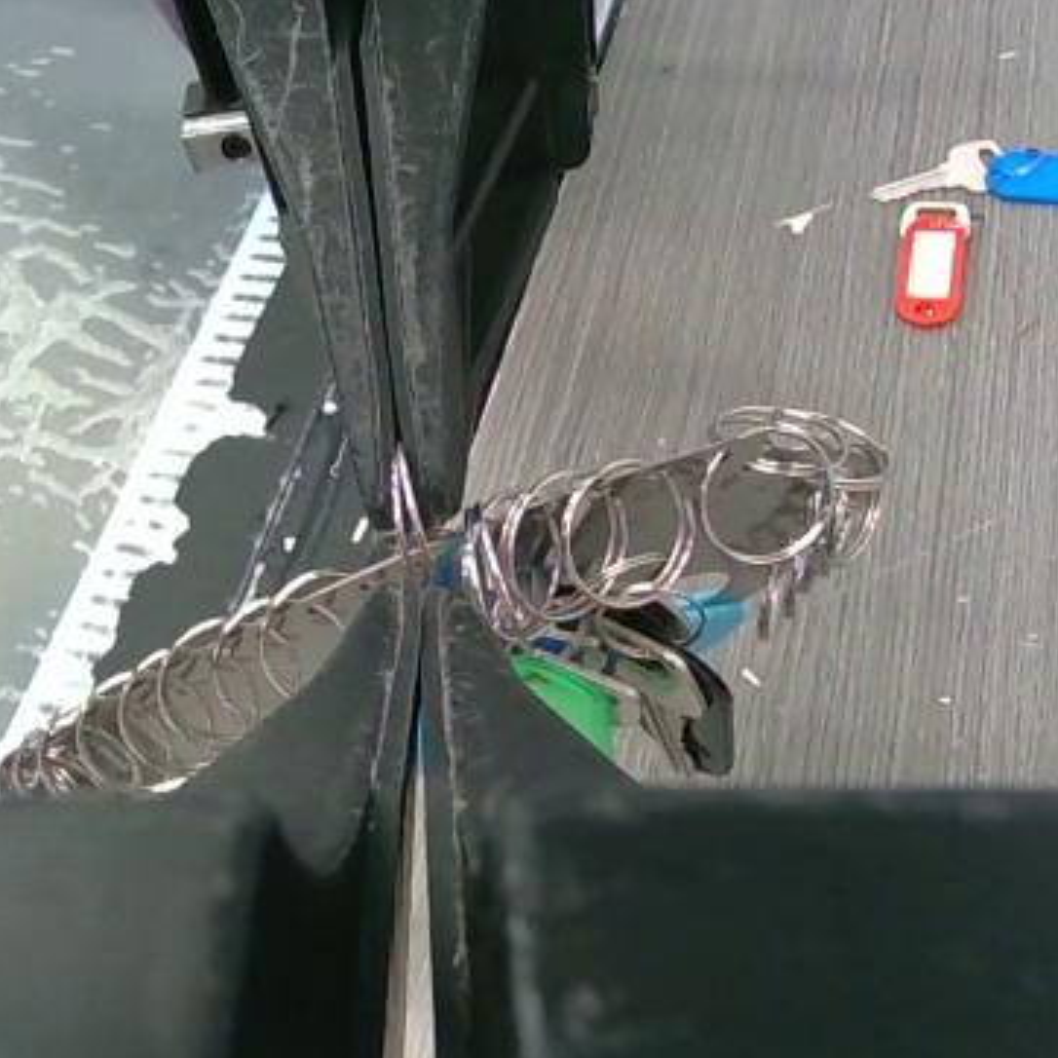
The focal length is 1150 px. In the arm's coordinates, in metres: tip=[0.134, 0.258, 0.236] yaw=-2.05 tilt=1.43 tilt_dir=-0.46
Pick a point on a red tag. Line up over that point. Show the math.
Red tag: pixel (936, 229)
Going straight down, the gripper lands at: (550, 935)
Error right in the picture ≈ 0.160 m
Error up in the picture ≈ 0.242 m
Picture right, in the arm's axes = (cos(yaw), sin(yaw)) = (cos(-2.05), sin(-2.05)) = (-0.461, -0.887)
Picture up, in the arm's axes = (-sin(yaw), cos(yaw)) = (0.887, -0.461)
Move = error right · picture right + error up · picture up = 0.160 · (-0.461, -0.887) + 0.242 · (0.887, -0.461) = (0.141, -0.253) m
New position = tip + move = (0.134, 0.258) + (0.141, -0.253) = (0.275, 0.005) m
Distance to move = √(0.141² + (-0.253)²) = 0.290 m
Lined up to begin with (within 0.02 m)? 0.290 ≥ 0.02, so no
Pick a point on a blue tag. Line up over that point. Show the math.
Blue tag: pixel (1021, 176)
Going straight down, the gripper lands at: (550, 935)
Error right in the picture ≈ 0.196 m
Error up in the picture ≈ 0.264 m
Picture right, in the arm's axes = (cos(yaw), sin(yaw)) = (cos(-2.05), sin(-2.05)) = (-0.461, -0.887)
Picture up, in the arm's axes = (-sin(yaw), cos(yaw)) = (0.887, -0.461)
Move = error right · picture right + error up · picture up = 0.196 · (-0.461, -0.887) + 0.264 · (0.887, -0.461) = (0.144, -0.296) m
New position = tip + move = (0.134, 0.258) + (0.144, -0.296) = (0.278, -0.038) m
Distance to move = √(0.144² + (-0.296)²) = 0.329 m
Lined up to begin with (within 0.02 m)? 0.329 ≥ 0.02, so no
